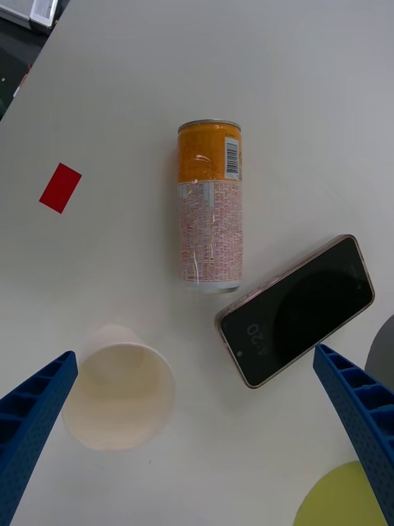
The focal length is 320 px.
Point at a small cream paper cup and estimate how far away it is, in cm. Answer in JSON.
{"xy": [120, 398], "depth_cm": 25.8}
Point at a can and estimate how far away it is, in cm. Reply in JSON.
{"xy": [210, 218], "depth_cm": 24.7}
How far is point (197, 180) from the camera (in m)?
0.247
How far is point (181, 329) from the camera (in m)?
0.299
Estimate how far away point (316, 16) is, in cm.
31.9
